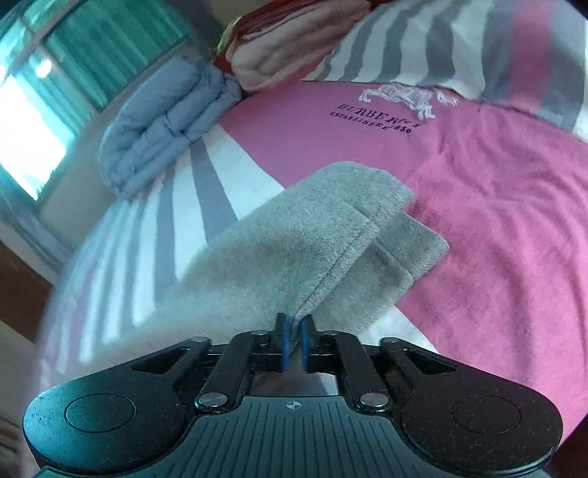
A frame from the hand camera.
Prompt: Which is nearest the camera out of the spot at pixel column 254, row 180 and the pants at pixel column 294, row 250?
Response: pants at pixel column 294, row 250

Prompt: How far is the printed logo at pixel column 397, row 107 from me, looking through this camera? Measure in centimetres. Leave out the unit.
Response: 29.0

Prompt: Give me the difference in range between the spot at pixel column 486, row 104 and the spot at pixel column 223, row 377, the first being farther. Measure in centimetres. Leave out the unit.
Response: 14.4

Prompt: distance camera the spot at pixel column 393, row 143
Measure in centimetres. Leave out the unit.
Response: 24.6

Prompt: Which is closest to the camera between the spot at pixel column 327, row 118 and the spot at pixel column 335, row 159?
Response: spot at pixel column 335, row 159

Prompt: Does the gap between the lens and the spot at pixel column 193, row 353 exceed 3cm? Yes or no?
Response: yes

